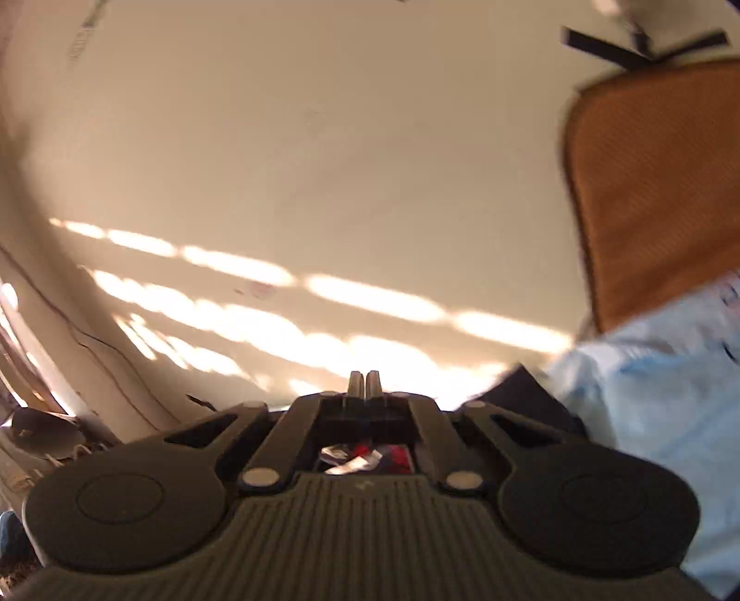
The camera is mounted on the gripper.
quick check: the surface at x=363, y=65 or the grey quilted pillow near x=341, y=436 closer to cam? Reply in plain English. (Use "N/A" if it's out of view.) N/A
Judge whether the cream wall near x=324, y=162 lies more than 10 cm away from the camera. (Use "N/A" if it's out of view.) Yes
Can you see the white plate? No
